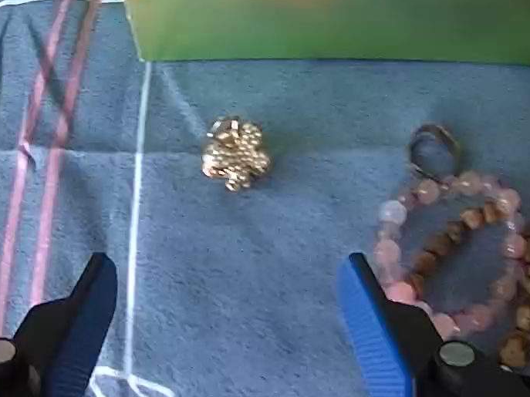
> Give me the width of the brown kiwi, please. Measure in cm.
not visible
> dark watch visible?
no
